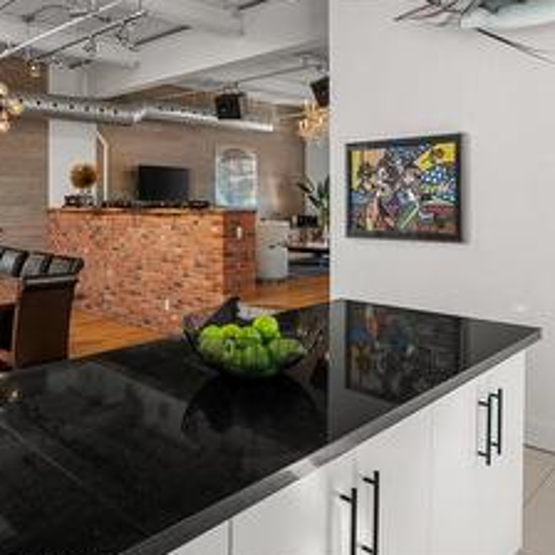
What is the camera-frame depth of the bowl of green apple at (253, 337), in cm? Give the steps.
Edge pixels: (206, 363), (277, 316)
Physical size across the line of sight ≈ 22.4 cm
Apparent size = √((277 - 206)² + (363 - 316)²) = 85 px
Focal length ≈ 540 px
Depth = focal length × physical size / apparent size = 540 × 22.4 / 85 = 142.3 cm
